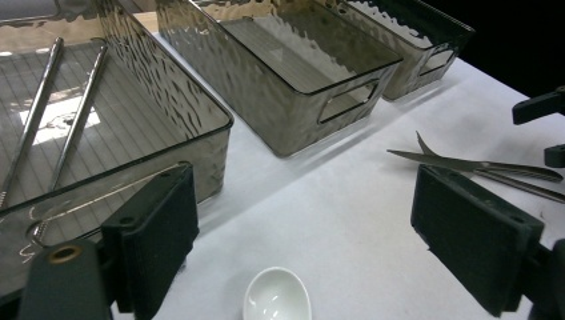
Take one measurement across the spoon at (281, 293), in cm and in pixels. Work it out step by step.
Real size ≈ 3.9 cm
Opposite edges: (245, 293), (307, 293)
Apparent size = 307 - 245 = 62 px
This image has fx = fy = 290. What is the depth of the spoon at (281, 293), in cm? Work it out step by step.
Distance = focal length × real size / apparent size = 290 × 3.9 / 62 = 18.2 cm
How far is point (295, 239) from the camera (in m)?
0.22
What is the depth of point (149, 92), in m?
0.29
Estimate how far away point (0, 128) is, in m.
0.23
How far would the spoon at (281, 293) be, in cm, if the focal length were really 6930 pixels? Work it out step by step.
Distance = focal length × real size / apparent size = 6930 × 3.9 / 62 = 435.9 cm
